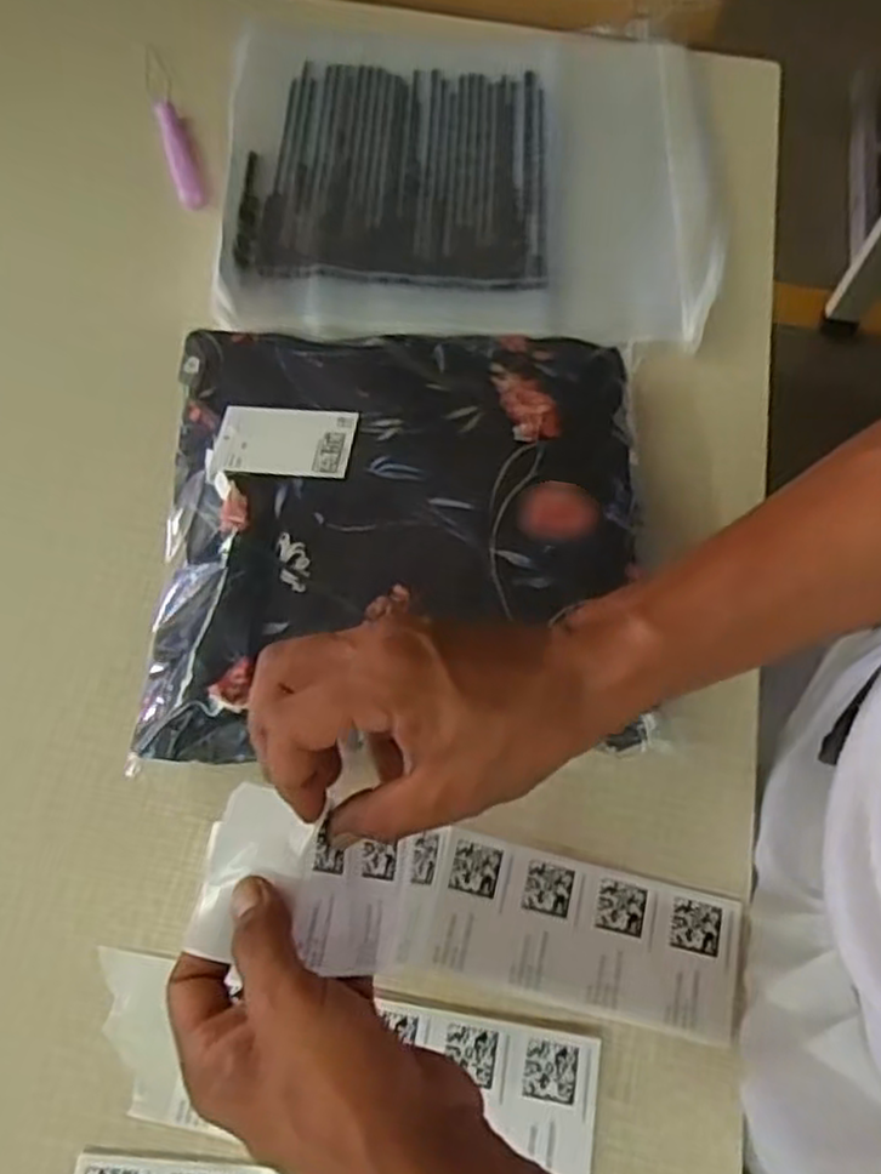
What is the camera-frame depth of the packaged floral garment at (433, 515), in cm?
48.8
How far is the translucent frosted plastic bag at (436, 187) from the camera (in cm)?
64.9
